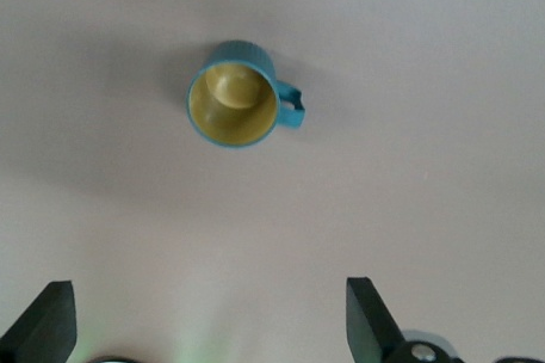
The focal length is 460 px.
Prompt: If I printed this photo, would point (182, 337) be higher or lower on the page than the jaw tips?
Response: lower

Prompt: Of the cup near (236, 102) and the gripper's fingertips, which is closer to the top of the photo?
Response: the cup near (236, 102)

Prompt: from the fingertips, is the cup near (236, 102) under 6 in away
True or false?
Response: false

